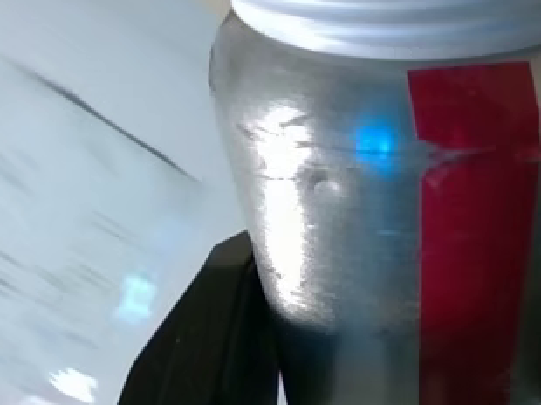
please estimate depth for the bottle seen at column 426, row 227
(Unit: inches)
2.8in
I wonder if the spot at column 348, row 374 is further away from the camera than the spot at column 397, row 173.
yes
How far off is the spot at column 358, row 344 from whoever took this picture? (Unit: inches)
3.3in
The spot at column 475, row 247 — depth? (Unit: inches)
2.8in
the depth at the spot at column 421, row 60? (Unit: inches)
2.6in
Report the depth value at the spot at column 215, row 341. (Unit: inches)
3.5in
